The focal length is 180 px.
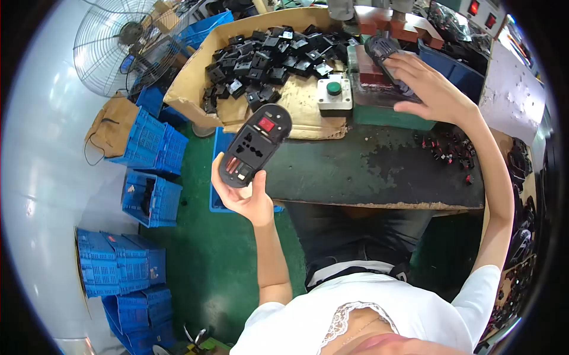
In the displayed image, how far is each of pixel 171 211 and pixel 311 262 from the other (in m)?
1.229

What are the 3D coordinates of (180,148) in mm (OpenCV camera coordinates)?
(-841, -245, 1367)

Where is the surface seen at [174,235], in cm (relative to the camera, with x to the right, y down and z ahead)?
(-90.6, 50.8, 132.0)

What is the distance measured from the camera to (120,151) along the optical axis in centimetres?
83.0

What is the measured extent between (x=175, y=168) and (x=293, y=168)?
1274 mm

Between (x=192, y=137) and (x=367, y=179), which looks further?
(x=192, y=137)

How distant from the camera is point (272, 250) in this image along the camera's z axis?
315mm

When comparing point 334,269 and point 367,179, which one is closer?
point 367,179

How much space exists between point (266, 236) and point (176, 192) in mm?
1252

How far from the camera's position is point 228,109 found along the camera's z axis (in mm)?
436

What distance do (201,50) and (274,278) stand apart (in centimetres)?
62.1

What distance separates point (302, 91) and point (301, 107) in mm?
48

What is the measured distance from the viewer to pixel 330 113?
13.97 inches

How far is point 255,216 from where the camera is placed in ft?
0.837

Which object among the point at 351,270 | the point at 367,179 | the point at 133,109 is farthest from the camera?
the point at 133,109

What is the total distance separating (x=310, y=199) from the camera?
13.15 inches

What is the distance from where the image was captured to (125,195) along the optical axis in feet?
4.008

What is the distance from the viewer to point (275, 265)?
1.076 ft

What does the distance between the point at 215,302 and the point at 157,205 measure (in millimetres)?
845

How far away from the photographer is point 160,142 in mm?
1161

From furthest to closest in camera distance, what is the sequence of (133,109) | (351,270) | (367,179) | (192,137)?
(192,137) > (133,109) > (351,270) > (367,179)

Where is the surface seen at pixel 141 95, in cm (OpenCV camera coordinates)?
(-112.7, -66.4, 104.6)
